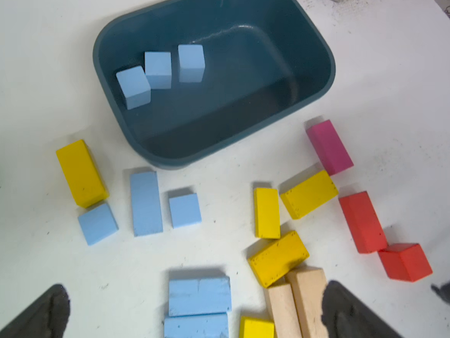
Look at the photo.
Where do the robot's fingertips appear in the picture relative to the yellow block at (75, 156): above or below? In the picture, the robot's fingertips are below the yellow block at (75, 156).
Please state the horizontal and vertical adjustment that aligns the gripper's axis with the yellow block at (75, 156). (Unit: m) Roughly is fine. The gripper should go 0.12 meters left and 0.03 meters down.
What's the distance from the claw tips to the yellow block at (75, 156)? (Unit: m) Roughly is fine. That's about 0.21 meters.
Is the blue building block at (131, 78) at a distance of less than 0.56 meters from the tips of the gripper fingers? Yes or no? Yes.
